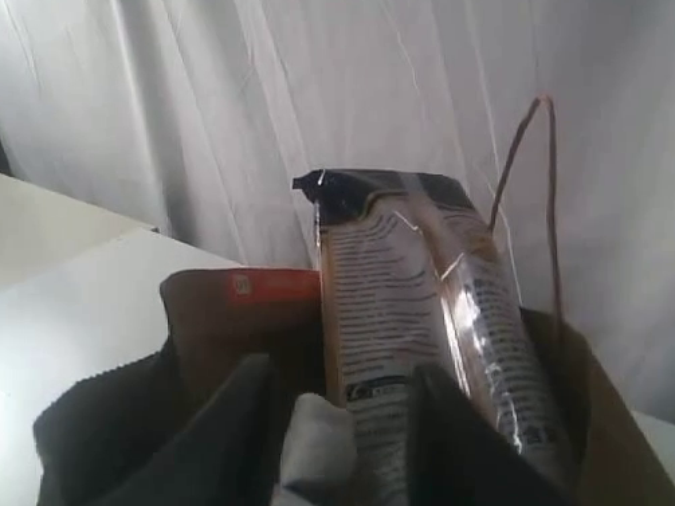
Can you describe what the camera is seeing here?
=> A brown paper bag holds a tall, shiny packet covered in printed text, with a reddish item beside it. Dark, blurry gripper fingers are in the foreground, with something pale between them. A pale surface and a hanging whitish sheet or curtain are behind.
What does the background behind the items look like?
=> A whitish hanging sheet or curtain
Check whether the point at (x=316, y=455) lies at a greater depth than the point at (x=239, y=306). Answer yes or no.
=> No
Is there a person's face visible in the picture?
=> No, there isn't.
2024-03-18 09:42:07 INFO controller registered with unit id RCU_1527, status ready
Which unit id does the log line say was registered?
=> RCU_1527
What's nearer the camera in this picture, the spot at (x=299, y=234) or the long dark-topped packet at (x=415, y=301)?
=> long dark-topped packet at (x=415, y=301)
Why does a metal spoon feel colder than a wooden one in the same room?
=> Metal conducts heat away from your hand faster than wood does.
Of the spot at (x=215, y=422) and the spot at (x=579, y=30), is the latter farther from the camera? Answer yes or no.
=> Yes
